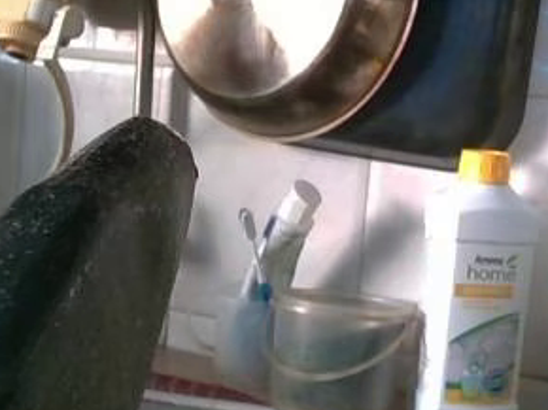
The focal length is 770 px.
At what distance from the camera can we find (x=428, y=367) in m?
0.585

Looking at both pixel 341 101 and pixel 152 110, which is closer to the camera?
pixel 341 101

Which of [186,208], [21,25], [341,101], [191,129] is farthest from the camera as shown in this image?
[191,129]

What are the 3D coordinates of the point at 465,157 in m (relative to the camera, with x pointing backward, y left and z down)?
(-0.577, -0.150, -0.037)

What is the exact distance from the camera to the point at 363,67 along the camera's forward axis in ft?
1.976

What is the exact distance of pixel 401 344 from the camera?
597 millimetres

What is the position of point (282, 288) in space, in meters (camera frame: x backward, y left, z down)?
(-0.671, -0.010, 0.069)

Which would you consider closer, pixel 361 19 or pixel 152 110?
pixel 361 19

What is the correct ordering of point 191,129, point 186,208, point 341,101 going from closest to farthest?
point 186,208
point 341,101
point 191,129

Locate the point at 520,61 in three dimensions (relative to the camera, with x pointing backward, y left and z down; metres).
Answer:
(-0.595, -0.202, -0.118)

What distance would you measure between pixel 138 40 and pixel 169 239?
0.671 metres

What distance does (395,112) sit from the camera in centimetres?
61.7

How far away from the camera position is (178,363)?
73.6 centimetres

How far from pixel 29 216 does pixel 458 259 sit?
510 millimetres

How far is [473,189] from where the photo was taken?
566mm

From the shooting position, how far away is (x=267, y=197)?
725 mm

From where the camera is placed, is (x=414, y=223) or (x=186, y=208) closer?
(x=186, y=208)

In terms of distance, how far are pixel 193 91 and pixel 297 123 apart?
0.339 feet

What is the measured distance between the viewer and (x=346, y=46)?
0.587 m

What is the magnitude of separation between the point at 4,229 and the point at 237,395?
24.07 inches

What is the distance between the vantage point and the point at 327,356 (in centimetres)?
58.8

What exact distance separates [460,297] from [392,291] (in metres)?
0.132

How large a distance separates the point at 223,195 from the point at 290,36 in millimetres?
196
